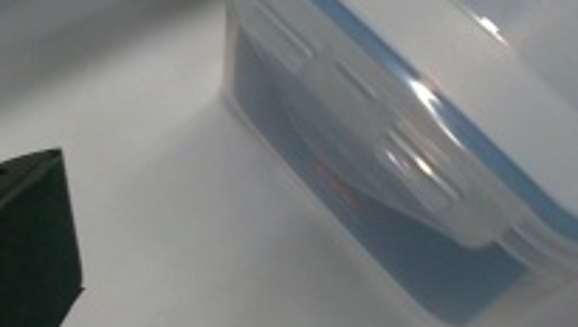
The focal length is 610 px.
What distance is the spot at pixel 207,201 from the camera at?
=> 17.7 cm.
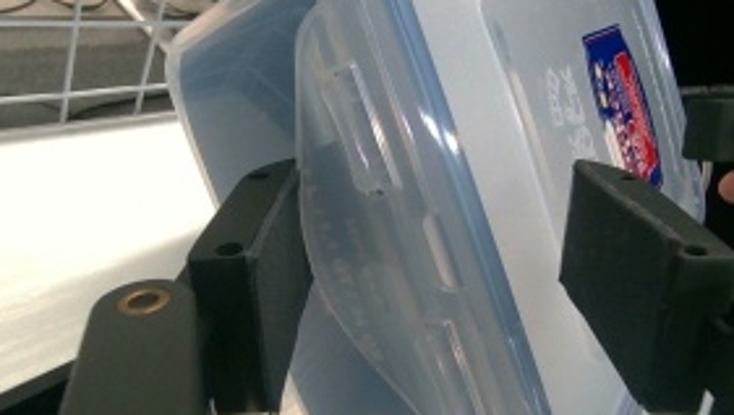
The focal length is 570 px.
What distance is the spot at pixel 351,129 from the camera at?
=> 11.8 cm.
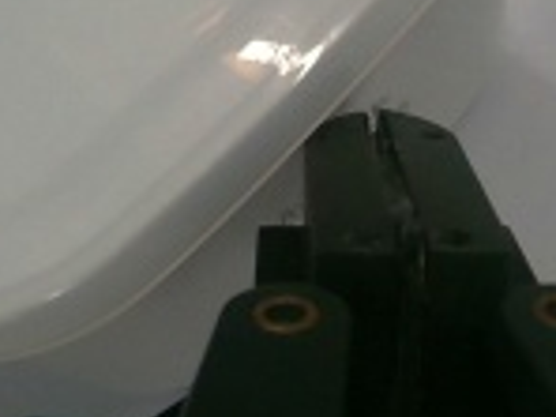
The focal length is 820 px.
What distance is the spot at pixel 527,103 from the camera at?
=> 15.1 cm.
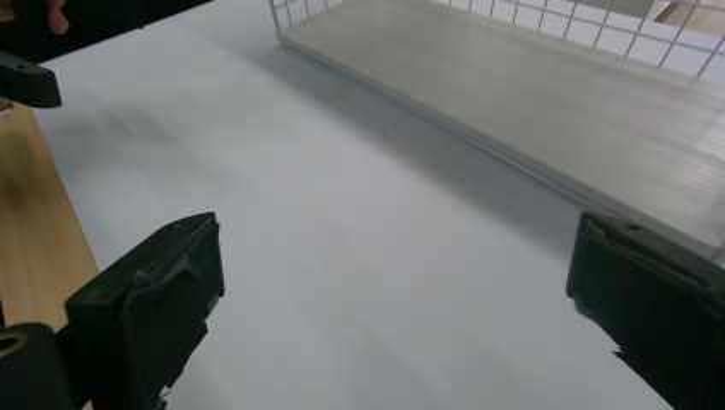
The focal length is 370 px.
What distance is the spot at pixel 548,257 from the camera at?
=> 20.5 cm.
